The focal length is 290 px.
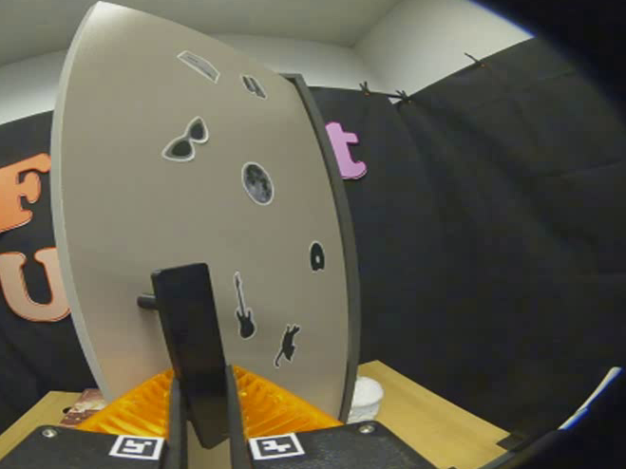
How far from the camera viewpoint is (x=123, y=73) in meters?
0.116

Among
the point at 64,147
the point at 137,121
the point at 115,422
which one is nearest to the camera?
the point at 115,422

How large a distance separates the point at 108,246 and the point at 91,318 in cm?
3.7

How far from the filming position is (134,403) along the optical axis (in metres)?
0.076

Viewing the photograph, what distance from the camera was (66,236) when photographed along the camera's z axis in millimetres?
83

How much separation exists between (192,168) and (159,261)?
67mm

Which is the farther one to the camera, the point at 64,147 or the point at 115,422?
the point at 64,147

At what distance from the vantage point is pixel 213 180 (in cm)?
16.7

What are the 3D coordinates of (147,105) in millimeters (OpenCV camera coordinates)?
(-85, -90, 130)

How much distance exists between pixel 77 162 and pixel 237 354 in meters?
0.154

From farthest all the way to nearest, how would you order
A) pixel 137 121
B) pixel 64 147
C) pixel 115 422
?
1. pixel 137 121
2. pixel 64 147
3. pixel 115 422

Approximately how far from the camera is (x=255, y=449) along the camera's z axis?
58mm

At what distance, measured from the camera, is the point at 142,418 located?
6.8cm

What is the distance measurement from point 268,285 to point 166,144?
125 millimetres

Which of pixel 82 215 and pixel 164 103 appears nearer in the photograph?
pixel 82 215

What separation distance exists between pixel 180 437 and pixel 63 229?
0.337 feet

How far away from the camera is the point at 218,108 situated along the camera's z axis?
18.6 centimetres

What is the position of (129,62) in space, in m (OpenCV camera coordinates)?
(-0.095, -0.133, 0.120)

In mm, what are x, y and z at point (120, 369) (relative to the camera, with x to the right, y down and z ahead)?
(-80, 68, 92)

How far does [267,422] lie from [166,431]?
36 millimetres

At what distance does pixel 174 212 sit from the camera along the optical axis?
137 mm

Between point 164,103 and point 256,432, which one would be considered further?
point 164,103

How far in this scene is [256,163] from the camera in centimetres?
21.2
